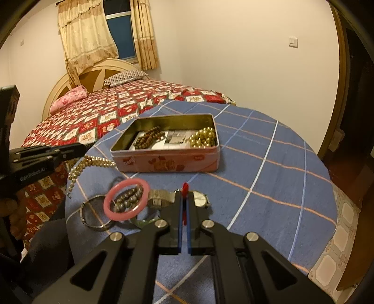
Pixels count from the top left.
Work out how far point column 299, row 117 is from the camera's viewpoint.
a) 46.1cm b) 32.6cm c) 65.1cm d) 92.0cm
d) 92.0cm
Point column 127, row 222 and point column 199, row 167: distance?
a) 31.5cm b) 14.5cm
b) 14.5cm
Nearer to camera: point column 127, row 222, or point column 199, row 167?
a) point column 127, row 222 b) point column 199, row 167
a) point column 127, row 222
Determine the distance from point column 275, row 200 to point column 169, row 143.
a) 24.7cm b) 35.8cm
a) 24.7cm
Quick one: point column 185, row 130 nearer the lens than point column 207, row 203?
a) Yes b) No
b) No
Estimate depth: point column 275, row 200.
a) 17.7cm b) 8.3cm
a) 17.7cm
